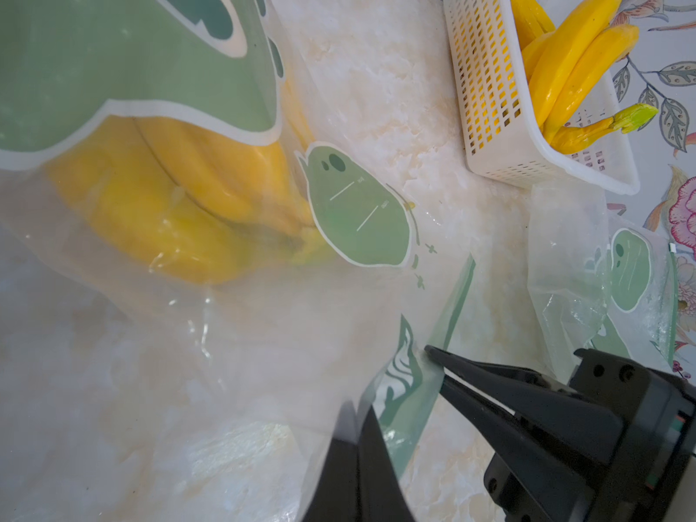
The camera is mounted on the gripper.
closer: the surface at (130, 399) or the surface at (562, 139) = The surface at (130, 399).
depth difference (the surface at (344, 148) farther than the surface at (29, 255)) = 4.7 in.
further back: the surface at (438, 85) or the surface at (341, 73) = The surface at (438, 85).
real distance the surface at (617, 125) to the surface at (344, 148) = 14.0 in.
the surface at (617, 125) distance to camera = 14.0 in.
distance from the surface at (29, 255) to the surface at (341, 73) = 11.2 in.
